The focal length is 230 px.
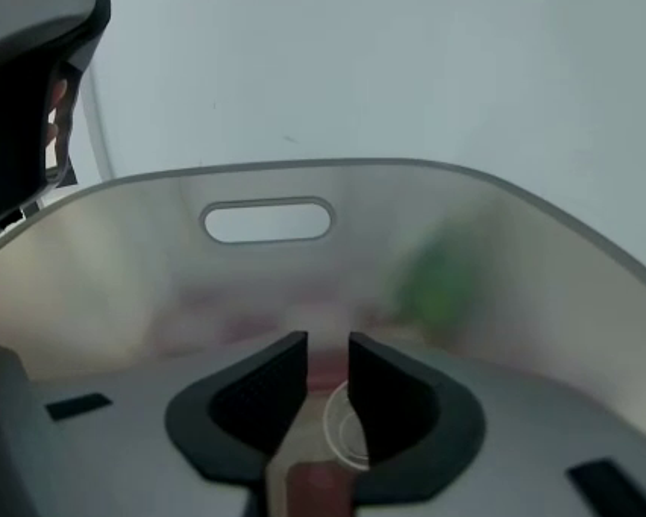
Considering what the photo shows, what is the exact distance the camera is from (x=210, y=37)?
317 mm

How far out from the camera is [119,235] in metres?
0.13

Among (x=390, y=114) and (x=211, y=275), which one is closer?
(x=211, y=275)

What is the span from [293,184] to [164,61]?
21.76 inches

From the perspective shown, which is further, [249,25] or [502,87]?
[249,25]

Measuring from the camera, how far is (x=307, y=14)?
12.10 inches

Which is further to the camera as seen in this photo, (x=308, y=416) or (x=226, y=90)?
(x=226, y=90)

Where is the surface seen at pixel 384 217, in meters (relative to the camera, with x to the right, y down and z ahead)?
(0.042, -0.027, 0.149)

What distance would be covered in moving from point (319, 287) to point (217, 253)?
0.269ft

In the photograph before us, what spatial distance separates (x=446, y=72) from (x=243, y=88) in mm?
479

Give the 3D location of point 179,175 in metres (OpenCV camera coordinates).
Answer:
(-0.088, -0.048, 0.120)

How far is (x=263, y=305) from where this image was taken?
192mm

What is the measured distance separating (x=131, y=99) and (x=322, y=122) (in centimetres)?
48.1

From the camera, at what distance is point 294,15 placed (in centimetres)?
30.8

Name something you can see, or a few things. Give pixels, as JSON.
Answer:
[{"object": "small clear cup", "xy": [341, 423]}, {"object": "basket wall", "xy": [525, 275]}]

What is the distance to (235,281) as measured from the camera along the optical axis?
0.568 feet

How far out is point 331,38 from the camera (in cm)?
34.3

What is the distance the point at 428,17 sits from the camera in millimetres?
308
